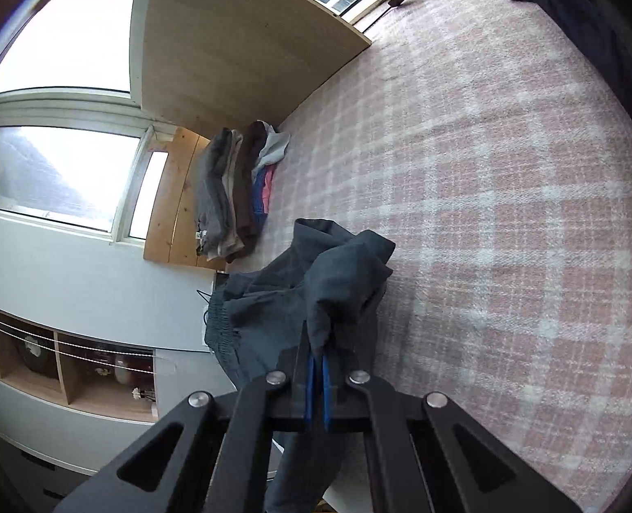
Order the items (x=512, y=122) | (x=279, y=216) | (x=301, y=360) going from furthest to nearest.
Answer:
(x=279, y=216) → (x=512, y=122) → (x=301, y=360)

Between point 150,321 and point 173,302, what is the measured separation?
0.355ft

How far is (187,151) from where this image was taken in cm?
74.1

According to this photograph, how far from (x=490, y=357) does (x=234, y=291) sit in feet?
1.399

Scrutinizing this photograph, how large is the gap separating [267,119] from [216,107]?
0.490 ft

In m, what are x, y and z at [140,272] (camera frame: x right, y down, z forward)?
(-0.572, 0.049, 0.678)

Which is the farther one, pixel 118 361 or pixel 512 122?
pixel 118 361

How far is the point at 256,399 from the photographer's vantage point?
6.5 cm

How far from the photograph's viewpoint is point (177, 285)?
73.4cm

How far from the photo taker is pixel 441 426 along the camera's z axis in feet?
0.167

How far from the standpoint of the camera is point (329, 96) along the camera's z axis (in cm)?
37.6

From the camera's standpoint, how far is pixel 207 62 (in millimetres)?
387

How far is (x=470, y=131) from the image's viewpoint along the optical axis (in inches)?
6.22

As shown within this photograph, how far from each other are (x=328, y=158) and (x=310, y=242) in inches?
5.80

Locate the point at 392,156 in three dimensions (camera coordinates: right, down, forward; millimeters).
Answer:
(77, -101, 233)

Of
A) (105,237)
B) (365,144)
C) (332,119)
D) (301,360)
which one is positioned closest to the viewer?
(301,360)

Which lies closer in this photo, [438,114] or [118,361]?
[438,114]

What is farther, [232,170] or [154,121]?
[154,121]

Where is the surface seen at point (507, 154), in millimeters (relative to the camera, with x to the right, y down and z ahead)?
(135, -73, 130)

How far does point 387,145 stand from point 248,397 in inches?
10.02

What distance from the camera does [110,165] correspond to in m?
0.653

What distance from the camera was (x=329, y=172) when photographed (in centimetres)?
32.9

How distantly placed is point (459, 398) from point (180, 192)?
867mm
